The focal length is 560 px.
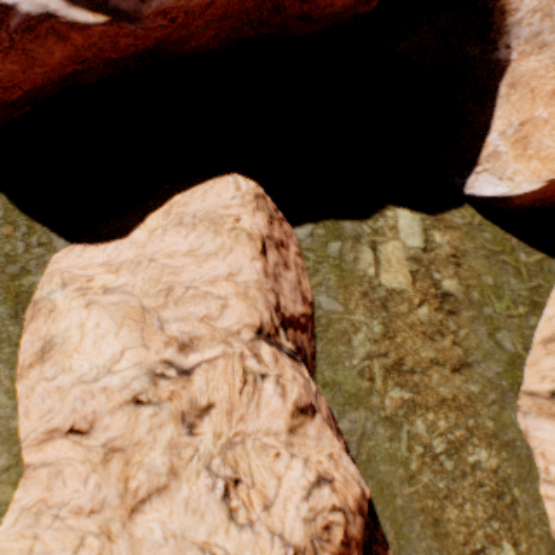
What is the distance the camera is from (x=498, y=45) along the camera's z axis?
31.0 metres

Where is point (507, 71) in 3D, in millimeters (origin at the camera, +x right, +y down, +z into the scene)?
(11520, -10668, 29951)

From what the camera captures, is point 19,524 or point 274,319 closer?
point 19,524

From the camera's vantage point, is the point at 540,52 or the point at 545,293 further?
the point at 540,52

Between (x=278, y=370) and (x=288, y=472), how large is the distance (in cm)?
287

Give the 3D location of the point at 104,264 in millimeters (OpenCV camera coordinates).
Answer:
(-5781, -453, 17700)

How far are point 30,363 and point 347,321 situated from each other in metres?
11.7

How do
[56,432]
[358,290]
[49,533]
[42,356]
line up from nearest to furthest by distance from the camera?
[49,533] < [56,432] < [42,356] < [358,290]

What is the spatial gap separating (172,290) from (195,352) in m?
2.39

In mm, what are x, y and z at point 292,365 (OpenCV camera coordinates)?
(300, 2562, 16916)

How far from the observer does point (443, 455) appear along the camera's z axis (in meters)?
20.5

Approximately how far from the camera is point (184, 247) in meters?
18.4

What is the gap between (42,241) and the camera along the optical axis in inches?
719

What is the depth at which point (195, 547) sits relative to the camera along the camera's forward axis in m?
13.2

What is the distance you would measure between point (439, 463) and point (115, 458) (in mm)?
11673

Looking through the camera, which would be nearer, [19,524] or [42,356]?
[19,524]

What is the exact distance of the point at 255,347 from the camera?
53.8 feet

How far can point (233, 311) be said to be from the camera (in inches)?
665

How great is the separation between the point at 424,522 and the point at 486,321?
9.28 metres

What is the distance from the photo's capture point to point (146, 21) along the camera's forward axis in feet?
62.0

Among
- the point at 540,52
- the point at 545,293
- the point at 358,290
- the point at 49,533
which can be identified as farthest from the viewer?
the point at 540,52

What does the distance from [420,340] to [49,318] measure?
555 inches

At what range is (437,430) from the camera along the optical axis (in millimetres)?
20982
